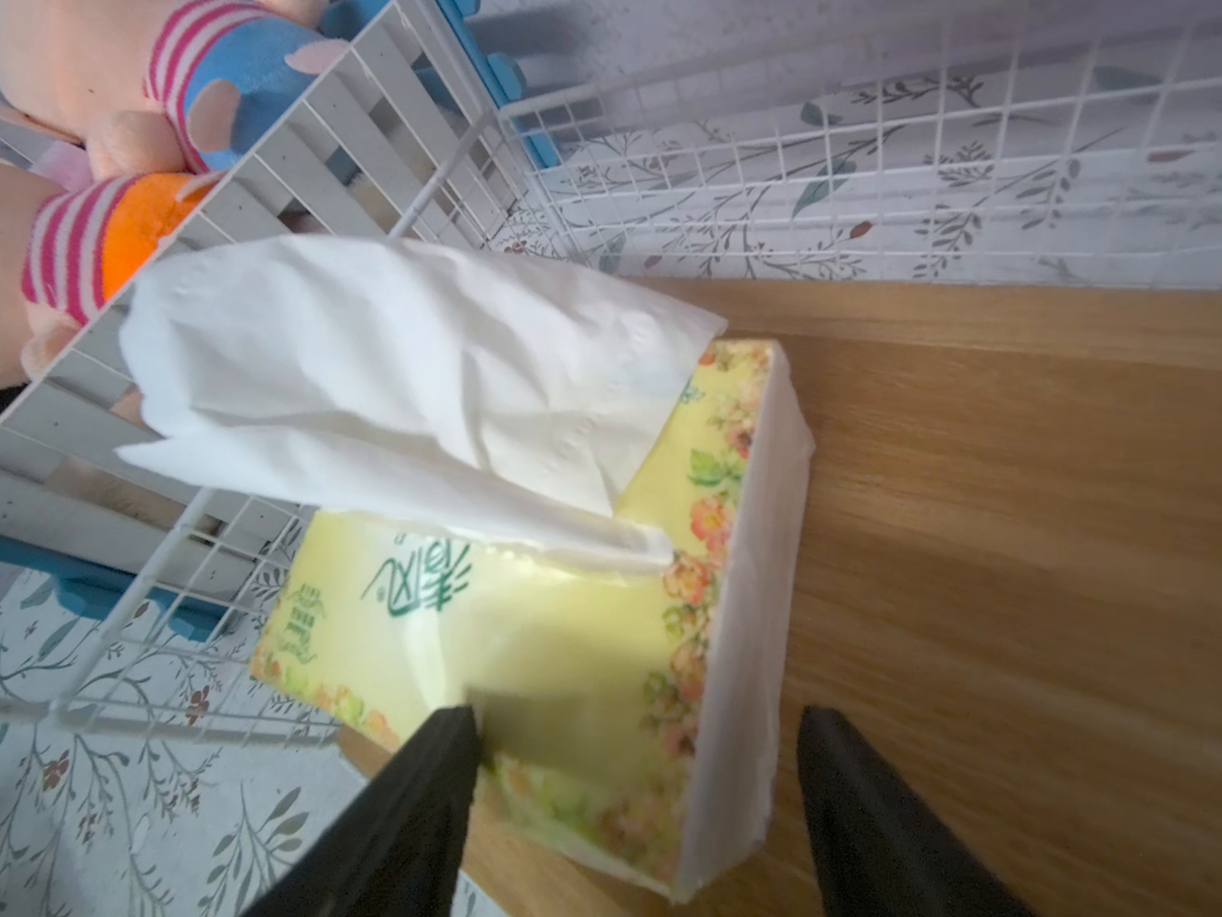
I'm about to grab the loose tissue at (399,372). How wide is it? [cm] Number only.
5.7
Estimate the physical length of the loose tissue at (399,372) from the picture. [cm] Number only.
11.2
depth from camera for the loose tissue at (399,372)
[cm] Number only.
10.8
